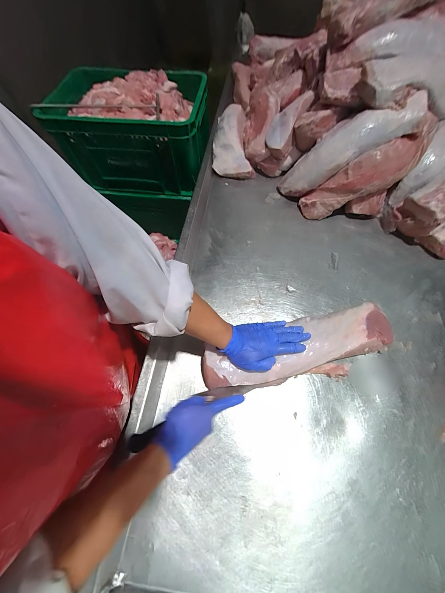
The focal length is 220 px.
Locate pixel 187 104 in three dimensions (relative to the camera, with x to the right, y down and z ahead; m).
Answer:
(-0.132, -0.734, 0.852)

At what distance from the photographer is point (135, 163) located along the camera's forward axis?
0.811 m

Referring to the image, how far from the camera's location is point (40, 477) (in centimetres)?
18.1

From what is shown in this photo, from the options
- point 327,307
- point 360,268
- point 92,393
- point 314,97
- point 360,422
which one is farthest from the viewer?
point 314,97

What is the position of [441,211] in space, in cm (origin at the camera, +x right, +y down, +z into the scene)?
(58.9, -22.9, 59.9)

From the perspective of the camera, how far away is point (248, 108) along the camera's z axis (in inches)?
38.79

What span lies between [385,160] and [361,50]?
1.159 feet

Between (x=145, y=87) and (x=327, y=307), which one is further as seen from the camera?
(x=145, y=87)

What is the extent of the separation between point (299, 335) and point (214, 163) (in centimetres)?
69.9

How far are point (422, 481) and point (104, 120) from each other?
1.201 meters

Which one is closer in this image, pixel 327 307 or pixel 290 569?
pixel 290 569

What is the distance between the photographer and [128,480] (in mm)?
292

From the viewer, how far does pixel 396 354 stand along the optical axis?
52.5 cm

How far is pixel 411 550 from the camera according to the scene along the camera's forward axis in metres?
0.366

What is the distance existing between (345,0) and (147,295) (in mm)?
1067

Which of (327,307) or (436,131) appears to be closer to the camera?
(327,307)

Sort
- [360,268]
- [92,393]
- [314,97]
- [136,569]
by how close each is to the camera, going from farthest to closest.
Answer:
[314,97]
[360,268]
[136,569]
[92,393]

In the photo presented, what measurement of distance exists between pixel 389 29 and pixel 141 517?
4.446 feet

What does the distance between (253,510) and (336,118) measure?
1.018 meters

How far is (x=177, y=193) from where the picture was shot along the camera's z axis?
0.889 m

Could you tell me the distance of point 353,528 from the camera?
382 millimetres

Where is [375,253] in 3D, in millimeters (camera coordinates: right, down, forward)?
(464, -131, 676)

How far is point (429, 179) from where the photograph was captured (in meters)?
0.663
